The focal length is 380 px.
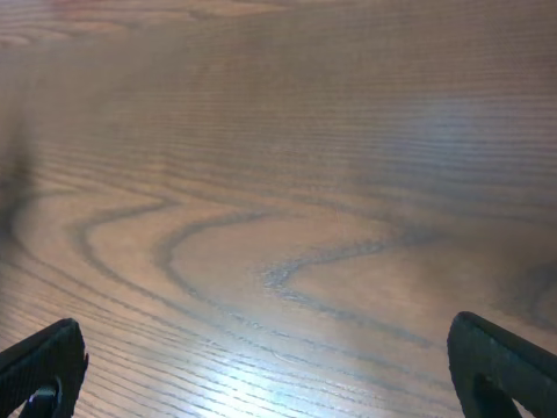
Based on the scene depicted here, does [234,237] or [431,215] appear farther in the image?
[234,237]

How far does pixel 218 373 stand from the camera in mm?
248

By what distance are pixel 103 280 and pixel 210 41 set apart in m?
0.228

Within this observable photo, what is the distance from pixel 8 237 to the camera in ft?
1.164

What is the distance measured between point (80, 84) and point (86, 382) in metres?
0.290

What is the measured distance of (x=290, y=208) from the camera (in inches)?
10.41

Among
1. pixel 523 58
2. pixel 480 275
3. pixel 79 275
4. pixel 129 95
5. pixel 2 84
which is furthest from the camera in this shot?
pixel 2 84

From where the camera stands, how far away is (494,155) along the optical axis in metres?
0.230

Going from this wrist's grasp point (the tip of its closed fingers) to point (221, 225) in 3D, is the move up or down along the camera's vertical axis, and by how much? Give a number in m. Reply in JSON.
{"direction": "up", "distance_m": 0.022}

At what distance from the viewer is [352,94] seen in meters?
0.273

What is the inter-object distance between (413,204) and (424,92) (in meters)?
0.079

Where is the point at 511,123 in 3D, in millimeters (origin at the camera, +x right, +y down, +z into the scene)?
(139, -51, 232)

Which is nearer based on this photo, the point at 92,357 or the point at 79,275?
the point at 92,357

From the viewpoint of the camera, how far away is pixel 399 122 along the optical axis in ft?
0.839

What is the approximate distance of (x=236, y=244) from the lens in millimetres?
270

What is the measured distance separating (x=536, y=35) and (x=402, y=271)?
17.0cm

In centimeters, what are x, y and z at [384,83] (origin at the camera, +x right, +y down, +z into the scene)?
(7.4, -8.8, 26.7)

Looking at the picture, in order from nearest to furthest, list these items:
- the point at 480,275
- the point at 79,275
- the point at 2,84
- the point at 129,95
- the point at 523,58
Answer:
the point at 480,275, the point at 523,58, the point at 79,275, the point at 129,95, the point at 2,84

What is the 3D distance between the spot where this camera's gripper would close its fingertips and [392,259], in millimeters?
157

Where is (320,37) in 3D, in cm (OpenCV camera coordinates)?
(3.3, -13.5, 29.7)

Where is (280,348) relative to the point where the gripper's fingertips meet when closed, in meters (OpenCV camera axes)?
(0.006, 0.054, 0.145)

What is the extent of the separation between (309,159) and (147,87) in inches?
7.14

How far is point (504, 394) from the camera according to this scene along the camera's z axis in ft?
0.233

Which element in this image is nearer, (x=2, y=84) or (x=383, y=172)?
(x=383, y=172)

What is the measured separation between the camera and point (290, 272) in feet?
0.824

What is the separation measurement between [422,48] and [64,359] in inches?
10.87

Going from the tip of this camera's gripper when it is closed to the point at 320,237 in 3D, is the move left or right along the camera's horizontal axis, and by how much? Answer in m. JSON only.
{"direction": "right", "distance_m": 0.033}
